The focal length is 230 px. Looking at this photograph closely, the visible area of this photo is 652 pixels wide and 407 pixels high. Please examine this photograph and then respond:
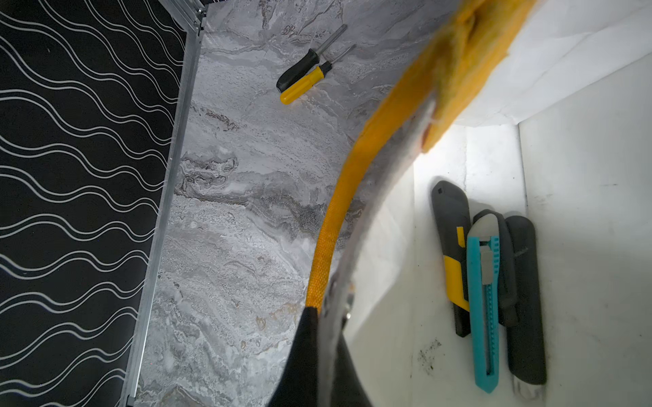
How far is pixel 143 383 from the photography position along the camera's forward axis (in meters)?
0.321

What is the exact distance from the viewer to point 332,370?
62 millimetres

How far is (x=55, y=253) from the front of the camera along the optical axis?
0.284 metres

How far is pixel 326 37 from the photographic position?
37.0cm

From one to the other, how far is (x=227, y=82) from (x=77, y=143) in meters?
0.222

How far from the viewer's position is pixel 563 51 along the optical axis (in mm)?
147

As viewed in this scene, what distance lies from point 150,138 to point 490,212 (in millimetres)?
515

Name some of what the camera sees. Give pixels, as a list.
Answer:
- yellow handle (326, 246)

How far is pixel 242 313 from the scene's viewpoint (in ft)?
1.001

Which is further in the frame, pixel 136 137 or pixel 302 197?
pixel 136 137

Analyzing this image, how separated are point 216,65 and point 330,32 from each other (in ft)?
0.695

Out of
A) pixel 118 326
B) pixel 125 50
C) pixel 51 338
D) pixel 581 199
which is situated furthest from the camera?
pixel 125 50

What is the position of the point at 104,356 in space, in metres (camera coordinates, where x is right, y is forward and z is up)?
(-0.309, 0.324, -0.217)

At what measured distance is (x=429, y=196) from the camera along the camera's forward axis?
0.281 m

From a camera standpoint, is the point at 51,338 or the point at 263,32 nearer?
the point at 51,338

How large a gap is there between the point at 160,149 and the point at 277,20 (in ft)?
0.983

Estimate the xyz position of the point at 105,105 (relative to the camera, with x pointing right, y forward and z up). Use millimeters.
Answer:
(-321, 338, 122)

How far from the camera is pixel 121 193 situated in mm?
352
